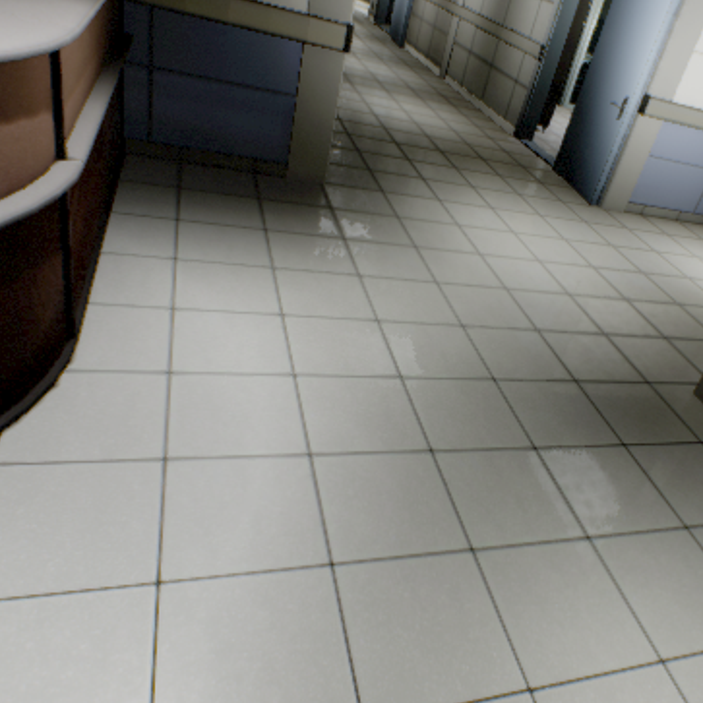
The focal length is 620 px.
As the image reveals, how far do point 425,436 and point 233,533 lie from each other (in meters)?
0.90

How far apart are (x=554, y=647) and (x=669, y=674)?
0.39 meters

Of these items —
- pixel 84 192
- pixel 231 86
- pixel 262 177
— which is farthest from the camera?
pixel 262 177

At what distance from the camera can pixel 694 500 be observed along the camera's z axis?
2549mm

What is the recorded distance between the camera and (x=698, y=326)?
4.11 meters

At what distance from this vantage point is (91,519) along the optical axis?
6.76 ft

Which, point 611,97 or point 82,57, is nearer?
point 82,57

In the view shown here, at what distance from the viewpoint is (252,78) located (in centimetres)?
444

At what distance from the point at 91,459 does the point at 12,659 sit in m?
0.69

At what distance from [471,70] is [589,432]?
806cm

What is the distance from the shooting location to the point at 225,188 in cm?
445

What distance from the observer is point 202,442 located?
7.88 feet

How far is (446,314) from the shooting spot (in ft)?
11.6

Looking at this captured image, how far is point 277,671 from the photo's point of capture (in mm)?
1732

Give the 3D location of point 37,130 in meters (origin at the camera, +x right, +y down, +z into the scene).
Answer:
(-0.93, -0.68, 2.09)

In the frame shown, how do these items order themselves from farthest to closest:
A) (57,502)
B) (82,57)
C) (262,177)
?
(262,177) > (82,57) > (57,502)

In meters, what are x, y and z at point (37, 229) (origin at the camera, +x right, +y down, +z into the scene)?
(-0.99, -0.40, 2.21)

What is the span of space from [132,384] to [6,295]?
0.60 m

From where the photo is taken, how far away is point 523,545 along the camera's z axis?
2.21m

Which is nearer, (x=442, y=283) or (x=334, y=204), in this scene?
(x=442, y=283)

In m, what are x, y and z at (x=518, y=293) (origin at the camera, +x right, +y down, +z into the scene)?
(1.12, -0.39, 3.98)

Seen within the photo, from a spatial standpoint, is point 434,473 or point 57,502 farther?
point 434,473

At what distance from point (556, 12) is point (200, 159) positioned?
4954mm
